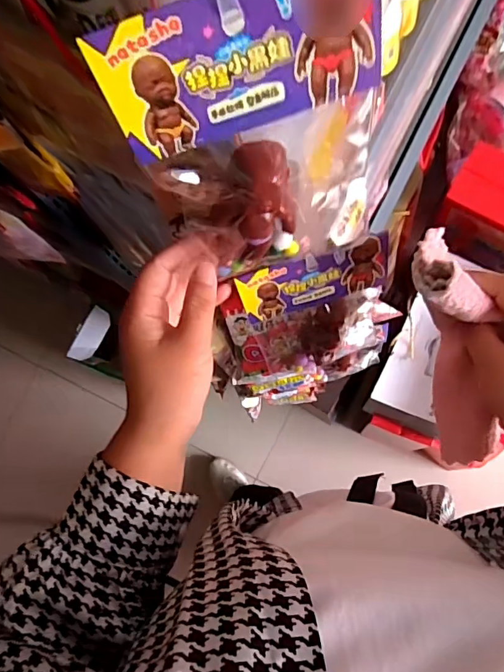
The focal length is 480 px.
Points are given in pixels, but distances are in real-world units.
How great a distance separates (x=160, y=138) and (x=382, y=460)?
1278mm

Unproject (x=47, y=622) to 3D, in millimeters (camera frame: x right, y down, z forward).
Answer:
(-128, 180, 274)

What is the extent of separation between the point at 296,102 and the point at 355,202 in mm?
364

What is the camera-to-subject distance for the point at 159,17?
21.6cm

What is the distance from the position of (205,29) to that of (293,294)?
0.21 m

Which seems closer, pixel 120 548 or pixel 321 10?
pixel 321 10

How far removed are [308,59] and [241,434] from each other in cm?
123.4

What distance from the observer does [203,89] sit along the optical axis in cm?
24.0

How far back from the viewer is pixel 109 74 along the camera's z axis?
0.23m

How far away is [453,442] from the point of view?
1.281 ft

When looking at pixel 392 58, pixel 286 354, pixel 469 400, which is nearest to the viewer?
pixel 469 400

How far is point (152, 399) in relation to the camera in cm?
31.6

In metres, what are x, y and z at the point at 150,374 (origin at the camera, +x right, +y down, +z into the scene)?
(-0.066, 0.029, 0.315)

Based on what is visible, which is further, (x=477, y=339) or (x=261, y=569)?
(x=477, y=339)

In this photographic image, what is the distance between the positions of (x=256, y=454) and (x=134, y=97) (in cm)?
126.0

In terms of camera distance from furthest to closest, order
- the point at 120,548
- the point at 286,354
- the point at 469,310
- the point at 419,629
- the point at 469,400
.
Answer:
1. the point at 286,354
2. the point at 469,400
3. the point at 469,310
4. the point at 120,548
5. the point at 419,629

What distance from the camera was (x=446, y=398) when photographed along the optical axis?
15.28 inches

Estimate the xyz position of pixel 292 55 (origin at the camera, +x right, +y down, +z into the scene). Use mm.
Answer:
(19, -117, 236)

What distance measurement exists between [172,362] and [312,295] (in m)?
0.15

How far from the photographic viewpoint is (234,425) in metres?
1.40

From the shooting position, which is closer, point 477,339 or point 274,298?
point 477,339

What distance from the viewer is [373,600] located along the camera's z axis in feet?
0.72

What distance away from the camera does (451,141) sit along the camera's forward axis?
51.60 inches
